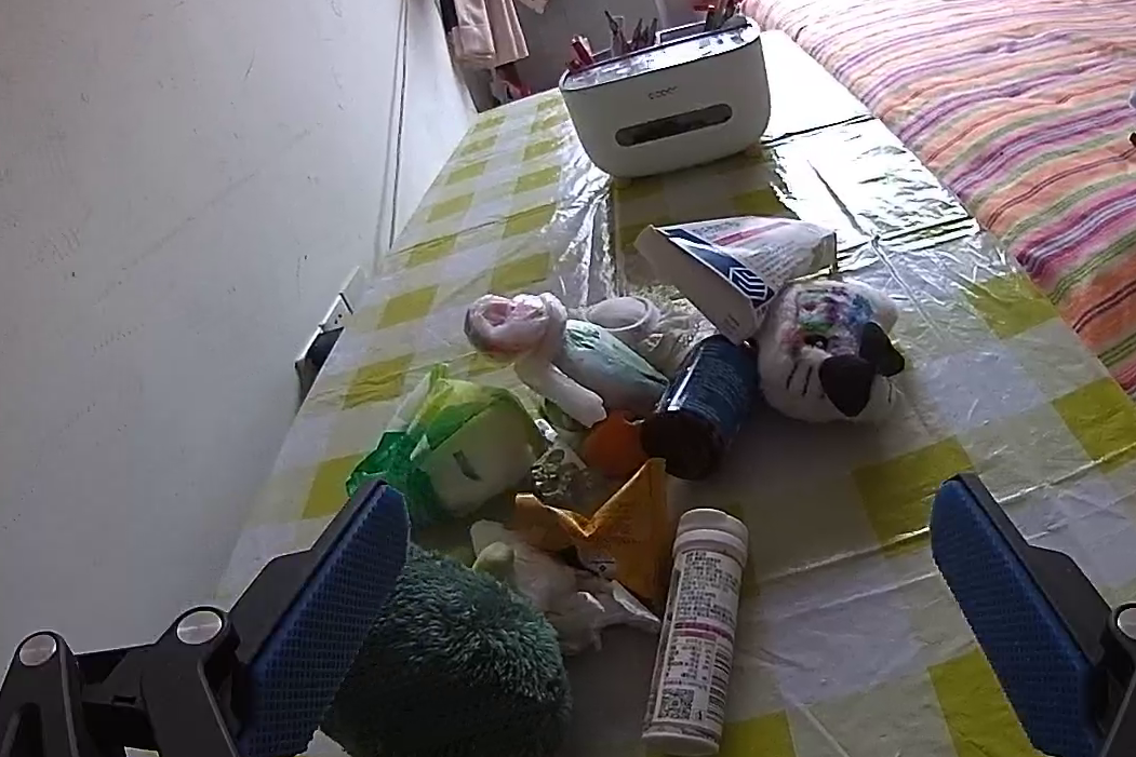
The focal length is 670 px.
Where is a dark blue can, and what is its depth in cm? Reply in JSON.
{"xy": [704, 404], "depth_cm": 30.9}
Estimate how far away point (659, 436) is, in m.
0.313
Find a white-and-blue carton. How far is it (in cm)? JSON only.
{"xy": [734, 258], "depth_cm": 35.7}
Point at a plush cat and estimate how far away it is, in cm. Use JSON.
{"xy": [826, 339], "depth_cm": 32.4}
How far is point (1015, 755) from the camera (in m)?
0.172
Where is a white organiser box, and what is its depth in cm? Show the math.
Position in the image: (669, 107)
Endpoints: (576, 131), (766, 71)
Span in the image = sqrt((766 - 576)^2 + (131 - 71)^2) = 199 px
Physical span: about 19.1 cm
Depth = focal length * physical span / span in the image = 670 * 19.1 / 199 = 64.3 cm
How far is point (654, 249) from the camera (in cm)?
35.7
